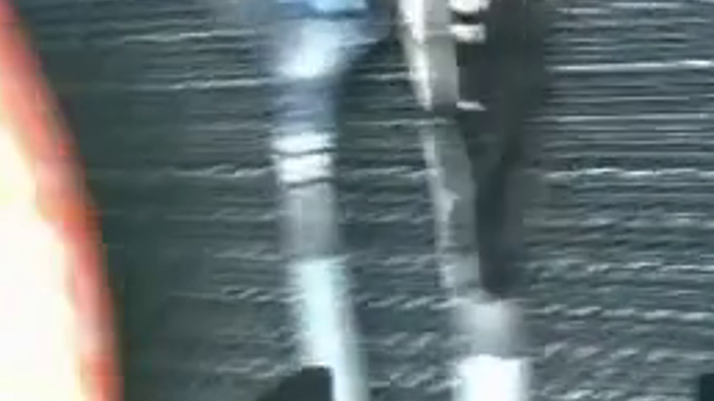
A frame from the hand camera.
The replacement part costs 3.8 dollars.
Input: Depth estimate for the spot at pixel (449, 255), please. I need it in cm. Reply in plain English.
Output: The depth of the spot at pixel (449, 255) is 14 cm.
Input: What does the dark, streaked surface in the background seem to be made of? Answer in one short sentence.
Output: It is dark with thin pale lines, but the photo is too blurry for me to tell the material.
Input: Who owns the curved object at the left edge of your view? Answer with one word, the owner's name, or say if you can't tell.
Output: I can't tell who owns it from the photo.
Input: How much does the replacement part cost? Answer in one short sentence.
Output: The replacement part costs 3.8 dollars.
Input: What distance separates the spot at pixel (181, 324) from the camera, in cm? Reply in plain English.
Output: The distance between the camera and the spot at pixel (181, 324) comes out to 17 cm.
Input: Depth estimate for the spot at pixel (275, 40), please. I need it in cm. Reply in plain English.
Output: The range from the camera to the spot at pixel (275, 40) is 14 cm.
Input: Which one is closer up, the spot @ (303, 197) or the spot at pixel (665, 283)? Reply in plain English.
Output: Out of the spot @ (303, 197) and the spot at pixel (665, 283), closest to the camera is the spot at pixel (665, 283).
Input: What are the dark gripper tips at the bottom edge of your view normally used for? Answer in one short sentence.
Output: They are normally used for grasping and holding objects.
